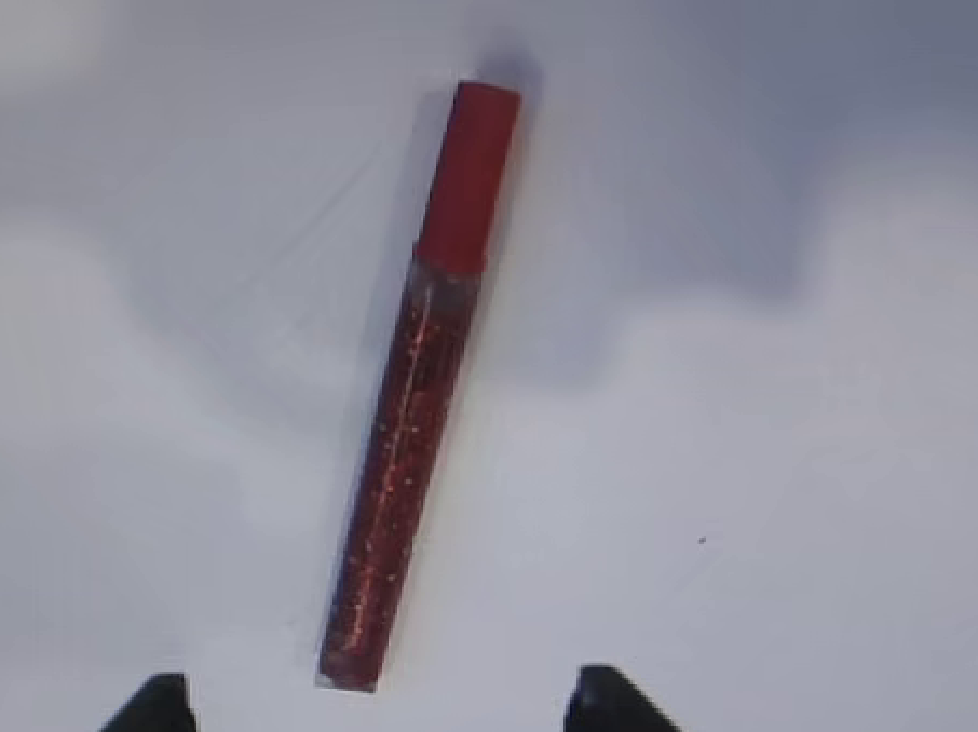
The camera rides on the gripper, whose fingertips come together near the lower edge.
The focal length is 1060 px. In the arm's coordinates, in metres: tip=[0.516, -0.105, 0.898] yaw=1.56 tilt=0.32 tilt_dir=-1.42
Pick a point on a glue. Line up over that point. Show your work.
Glue: pixel (411, 413)
Spot straight below the gripper: (527, 375)
Error right in the picture ≈ -0.020 m
Error up in the picture ≈ -0.006 m
Picture right, in the arm's axes = (cos(yaw), sin(yaw)) = (cos(1.56), sin(1.56)) = (0.011, 1.000)
Picture up, in the arm's axes = (-sin(yaw), cos(yaw)) = (-1.000, 0.011)
Move = error right × picture right + error up × picture up = -0.020 × (0.011, 1.000) + (-0.006) × (-1.000, 0.011) = (0.006, -0.020) m
Target = tip + move = (0.516, -0.105) + (0.006, -0.020) = (0.522, -0.125) m
Length of the move = √(0.006² + (-0.020)²) = 0.021 m
Already lined up (within 0.02 m)? 0.021 ≥ 0.02, so no
